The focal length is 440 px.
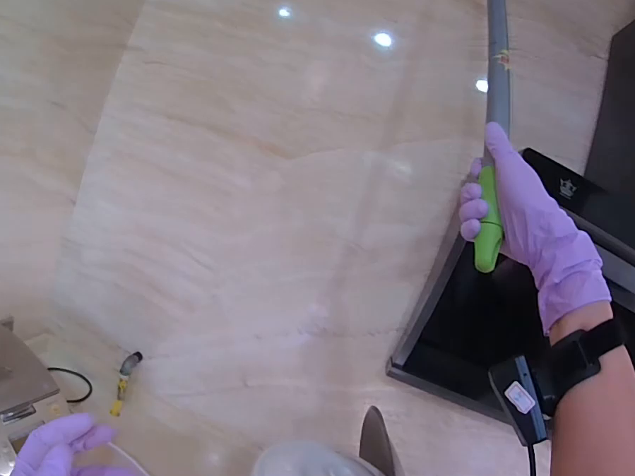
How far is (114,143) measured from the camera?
940mm

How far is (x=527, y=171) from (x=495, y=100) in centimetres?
10.0

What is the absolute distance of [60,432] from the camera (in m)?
0.218

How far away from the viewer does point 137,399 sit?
965mm

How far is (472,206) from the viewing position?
35.2 cm

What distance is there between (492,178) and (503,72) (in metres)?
0.138

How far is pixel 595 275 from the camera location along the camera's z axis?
0.895 feet

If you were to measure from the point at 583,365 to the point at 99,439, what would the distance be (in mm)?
333

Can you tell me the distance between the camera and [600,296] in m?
0.270

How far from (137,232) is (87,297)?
0.782 ft

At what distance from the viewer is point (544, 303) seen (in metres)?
0.305

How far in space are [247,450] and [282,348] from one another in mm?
251

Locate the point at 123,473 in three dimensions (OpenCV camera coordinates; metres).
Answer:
(-0.130, 0.162, 0.245)

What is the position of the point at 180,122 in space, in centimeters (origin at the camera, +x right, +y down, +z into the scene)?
(-30.1, -26.4, 92.2)

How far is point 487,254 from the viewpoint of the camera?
0.340 metres

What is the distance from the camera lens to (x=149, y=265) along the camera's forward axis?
3.150 feet

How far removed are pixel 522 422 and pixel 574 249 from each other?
131 millimetres

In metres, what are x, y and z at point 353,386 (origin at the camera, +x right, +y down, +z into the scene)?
(0.083, 0.322, 0.915)
